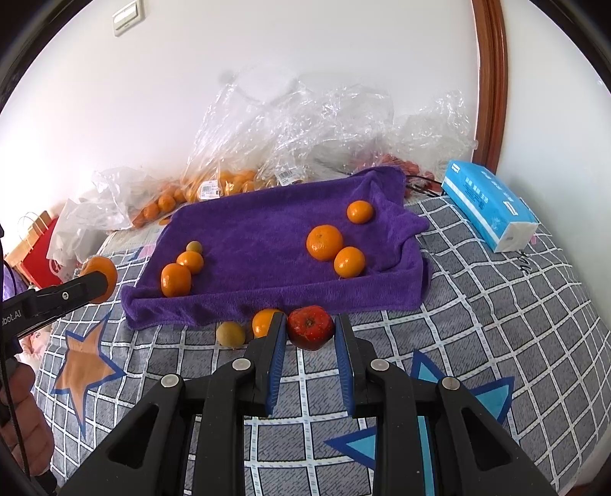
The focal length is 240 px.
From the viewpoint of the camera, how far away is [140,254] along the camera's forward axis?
0.347 m

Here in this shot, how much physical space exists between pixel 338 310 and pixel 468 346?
0.133 m

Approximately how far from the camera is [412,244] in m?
0.232

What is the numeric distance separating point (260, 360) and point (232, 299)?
145 millimetres

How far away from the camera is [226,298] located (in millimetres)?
213

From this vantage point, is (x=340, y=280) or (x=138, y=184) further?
(x=138, y=184)

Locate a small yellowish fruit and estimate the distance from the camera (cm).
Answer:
(230, 333), 20.2 cm

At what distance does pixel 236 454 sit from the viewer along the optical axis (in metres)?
0.040

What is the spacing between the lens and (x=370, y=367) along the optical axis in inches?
2.95

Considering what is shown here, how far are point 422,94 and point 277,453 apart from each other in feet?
2.067

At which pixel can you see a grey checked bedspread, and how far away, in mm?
(498,306), 182 mm

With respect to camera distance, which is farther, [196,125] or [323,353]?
[196,125]

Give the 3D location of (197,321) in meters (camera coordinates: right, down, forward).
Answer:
(-0.115, 0.076, 0.222)

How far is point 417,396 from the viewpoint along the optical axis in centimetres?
6.1

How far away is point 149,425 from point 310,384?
0.151m

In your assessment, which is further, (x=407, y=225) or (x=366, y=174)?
(x=366, y=174)

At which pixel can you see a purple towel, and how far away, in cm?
[260,237], 32.5 cm

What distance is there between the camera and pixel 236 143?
0.411 metres

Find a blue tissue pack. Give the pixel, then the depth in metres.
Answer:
(486, 204), 0.240 metres

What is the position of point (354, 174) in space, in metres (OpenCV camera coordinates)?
(0.082, -0.125, 0.377)

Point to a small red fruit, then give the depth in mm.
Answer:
[311,327], 106 mm

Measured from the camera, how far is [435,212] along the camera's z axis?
0.312 meters
